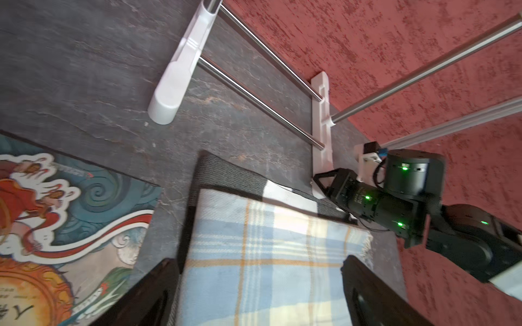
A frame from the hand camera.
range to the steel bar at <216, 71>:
35 centimetres
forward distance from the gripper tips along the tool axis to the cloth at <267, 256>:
12 centimetres
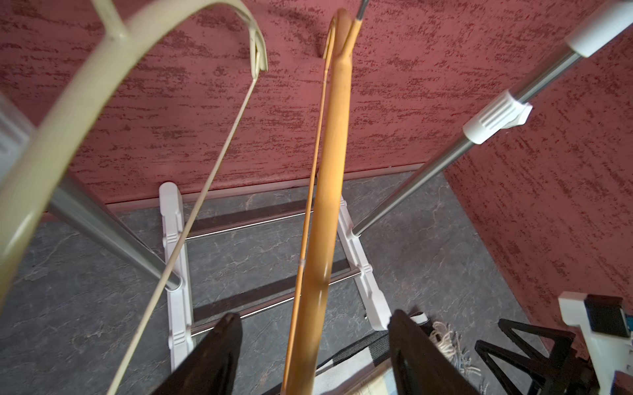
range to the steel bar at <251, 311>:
42 centimetres
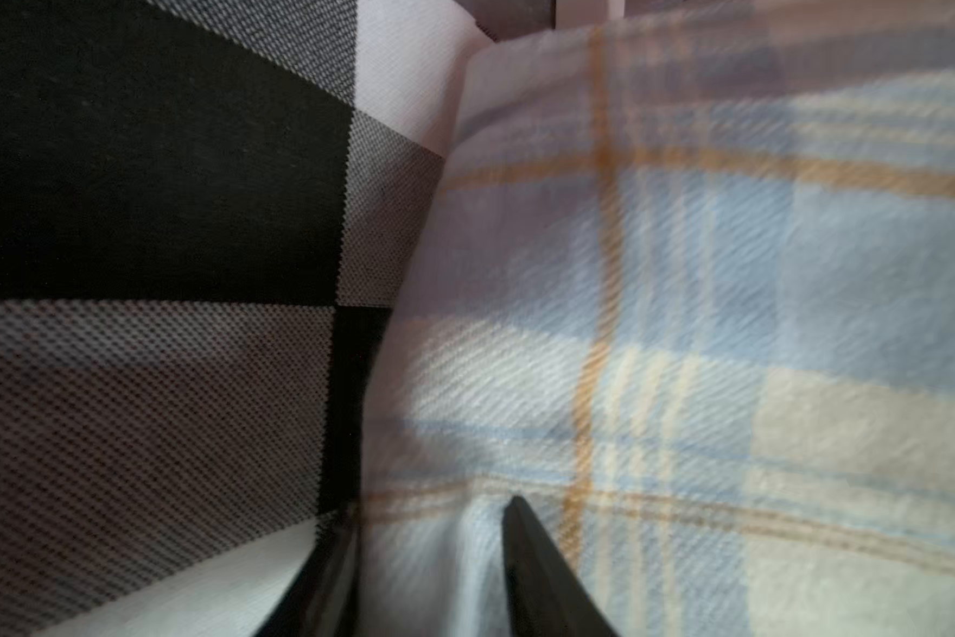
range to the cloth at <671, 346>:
9 centimetres
